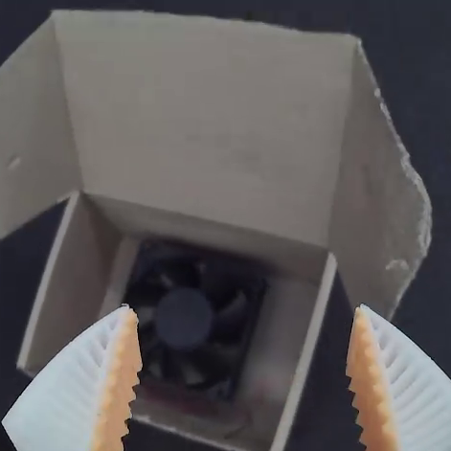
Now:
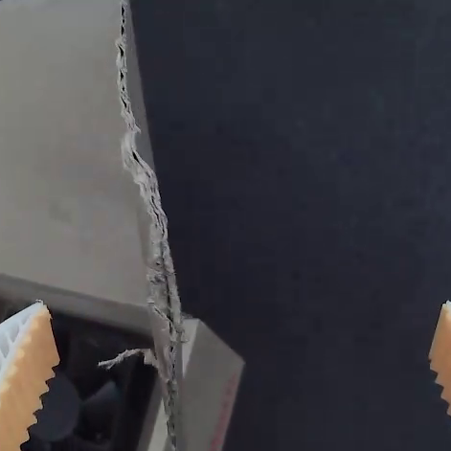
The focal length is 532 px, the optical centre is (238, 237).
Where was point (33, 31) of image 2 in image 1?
[277, 54]
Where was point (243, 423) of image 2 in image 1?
[326, 331]
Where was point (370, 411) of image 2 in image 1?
[414, 326]
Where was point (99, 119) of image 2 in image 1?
[311, 120]
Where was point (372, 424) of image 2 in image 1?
[415, 335]
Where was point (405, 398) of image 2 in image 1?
[438, 319]
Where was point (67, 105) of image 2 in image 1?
[289, 107]
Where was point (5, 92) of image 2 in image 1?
[236, 86]
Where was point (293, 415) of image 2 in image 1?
hidden
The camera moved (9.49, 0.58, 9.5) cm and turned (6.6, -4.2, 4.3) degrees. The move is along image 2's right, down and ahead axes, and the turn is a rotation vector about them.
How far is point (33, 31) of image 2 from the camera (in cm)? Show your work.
Same point in image 1: (277, 54)
Lens distortion: too large to triangulate
Depth by eye ≈ 14.3 cm
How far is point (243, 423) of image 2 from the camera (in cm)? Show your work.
Same point in image 1: (326, 331)
Lens distortion: too large to triangulate
Depth by eye ≈ 26.6 cm
